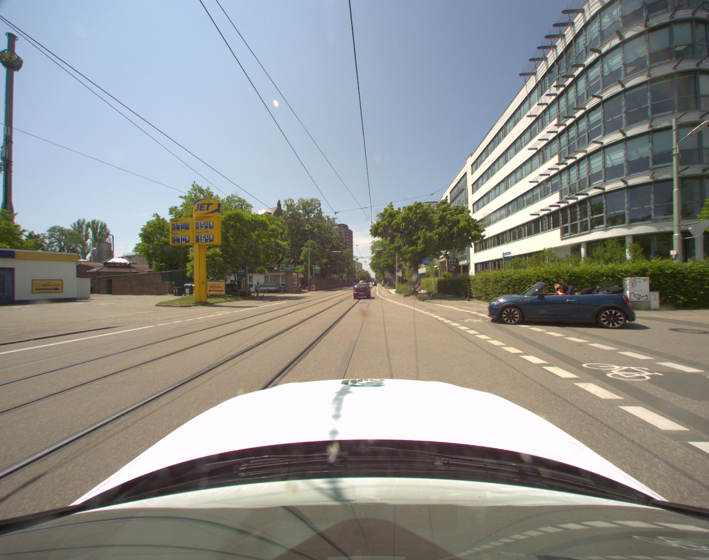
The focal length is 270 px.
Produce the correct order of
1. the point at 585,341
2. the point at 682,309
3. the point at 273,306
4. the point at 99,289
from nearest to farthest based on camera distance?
the point at 585,341, the point at 682,309, the point at 273,306, the point at 99,289

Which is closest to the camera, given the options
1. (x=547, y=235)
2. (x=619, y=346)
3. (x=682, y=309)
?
(x=619, y=346)

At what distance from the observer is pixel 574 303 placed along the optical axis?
802 centimetres

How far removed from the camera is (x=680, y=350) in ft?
17.0

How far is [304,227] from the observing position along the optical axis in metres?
60.4

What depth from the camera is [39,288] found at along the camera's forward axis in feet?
77.0

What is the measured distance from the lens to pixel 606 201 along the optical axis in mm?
20962

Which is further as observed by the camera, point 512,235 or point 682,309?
point 512,235

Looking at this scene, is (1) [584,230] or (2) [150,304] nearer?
(1) [584,230]

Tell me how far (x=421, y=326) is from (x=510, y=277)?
8740mm

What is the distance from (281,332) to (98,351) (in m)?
4.38

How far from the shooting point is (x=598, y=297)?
780 centimetres

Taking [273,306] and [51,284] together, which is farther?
[51,284]

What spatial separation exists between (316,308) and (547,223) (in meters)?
21.9

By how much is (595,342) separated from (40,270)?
3808cm

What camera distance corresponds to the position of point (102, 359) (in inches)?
223

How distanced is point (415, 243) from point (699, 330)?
16.8 meters

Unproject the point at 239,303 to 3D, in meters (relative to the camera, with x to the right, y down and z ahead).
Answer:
(-10.23, 2.15, 22.57)

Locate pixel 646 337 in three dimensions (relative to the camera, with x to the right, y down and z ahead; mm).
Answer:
(6973, 1423, 6441)

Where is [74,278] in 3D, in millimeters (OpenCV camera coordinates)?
(-27315, 4, 25431)

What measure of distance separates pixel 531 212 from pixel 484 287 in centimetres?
1440

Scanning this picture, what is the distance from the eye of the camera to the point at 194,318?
533 inches

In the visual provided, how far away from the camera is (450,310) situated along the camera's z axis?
13.8m
